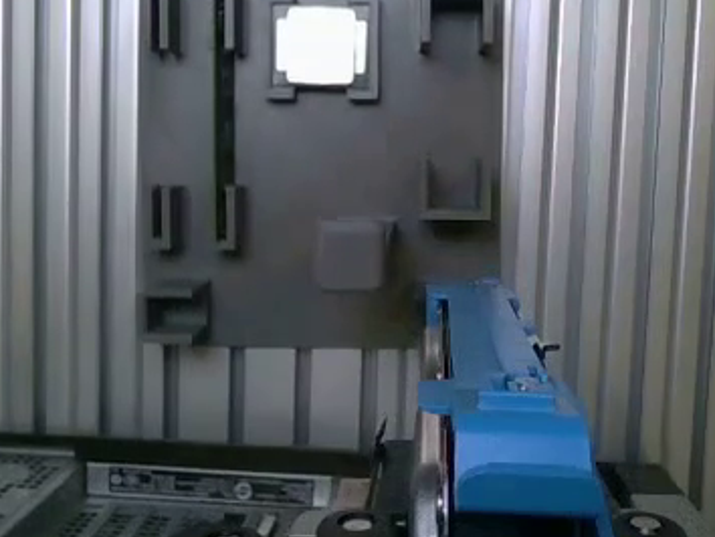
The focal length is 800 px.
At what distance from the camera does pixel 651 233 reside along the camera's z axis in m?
0.458

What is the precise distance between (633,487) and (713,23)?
267 mm

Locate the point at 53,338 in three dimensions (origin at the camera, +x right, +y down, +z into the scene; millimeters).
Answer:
(-177, 40, 483)

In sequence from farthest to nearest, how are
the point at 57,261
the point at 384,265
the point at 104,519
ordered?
the point at 57,261, the point at 104,519, the point at 384,265

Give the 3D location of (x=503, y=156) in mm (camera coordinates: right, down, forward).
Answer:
(85, -65, 458)

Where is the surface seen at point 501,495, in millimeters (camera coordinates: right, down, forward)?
(20, 31, 108)

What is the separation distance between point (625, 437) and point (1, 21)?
438 millimetres

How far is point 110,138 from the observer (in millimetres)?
470

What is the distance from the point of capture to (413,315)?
0.465m

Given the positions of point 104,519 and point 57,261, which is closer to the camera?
point 104,519

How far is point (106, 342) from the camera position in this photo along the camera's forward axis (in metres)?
0.482

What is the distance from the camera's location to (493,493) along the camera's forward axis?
0.108 metres

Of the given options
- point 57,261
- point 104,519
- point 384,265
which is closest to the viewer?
point 384,265

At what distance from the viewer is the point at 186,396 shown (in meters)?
0.482

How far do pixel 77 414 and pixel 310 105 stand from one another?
22.7 centimetres

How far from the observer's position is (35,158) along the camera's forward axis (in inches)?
18.67

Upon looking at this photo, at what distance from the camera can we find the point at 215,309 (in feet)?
1.543

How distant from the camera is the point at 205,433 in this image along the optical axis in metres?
0.483

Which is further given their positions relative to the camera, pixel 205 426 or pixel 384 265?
pixel 205 426

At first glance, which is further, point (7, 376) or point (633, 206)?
point (7, 376)

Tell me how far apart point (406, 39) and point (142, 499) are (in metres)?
0.301

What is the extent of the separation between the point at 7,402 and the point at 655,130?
0.413 m

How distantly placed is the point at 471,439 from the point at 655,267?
382mm
